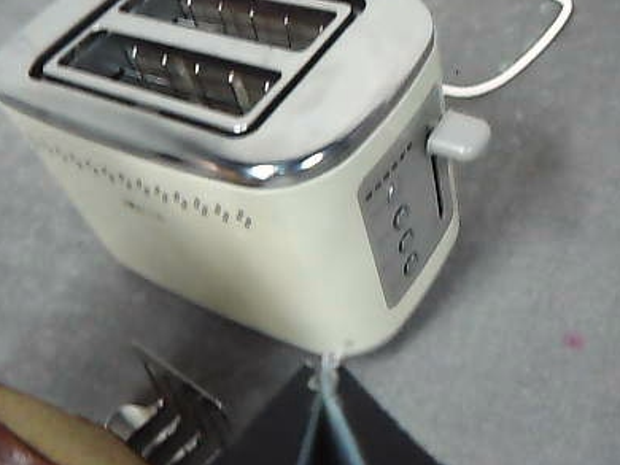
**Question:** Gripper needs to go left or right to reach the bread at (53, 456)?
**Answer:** Looks like left.

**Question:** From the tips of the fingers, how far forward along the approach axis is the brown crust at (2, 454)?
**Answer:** Roughly 12.1 centimeters ahead of the tips.

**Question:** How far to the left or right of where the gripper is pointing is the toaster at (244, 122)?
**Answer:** Around 4.1 centimeters left.

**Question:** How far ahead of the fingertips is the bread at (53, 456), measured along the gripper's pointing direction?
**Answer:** I'd say 13.0 centimeters.

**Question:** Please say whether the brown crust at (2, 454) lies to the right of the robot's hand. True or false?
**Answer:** False

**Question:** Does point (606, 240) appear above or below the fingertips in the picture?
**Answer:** Point (606, 240) appears above the fingertips in the picture.

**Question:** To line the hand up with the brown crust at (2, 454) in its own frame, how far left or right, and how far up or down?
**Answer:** You'd move 13.2 centimeters left and 11.1 centimeters down.

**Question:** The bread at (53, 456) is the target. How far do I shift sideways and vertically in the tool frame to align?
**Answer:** It's 11.6 centimeters left and 12.0 centimeters down in the gripper's frame.

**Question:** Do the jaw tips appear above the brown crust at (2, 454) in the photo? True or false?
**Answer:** True.

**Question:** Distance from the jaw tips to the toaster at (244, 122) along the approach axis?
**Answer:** About 21.2 centimeters along the axis.

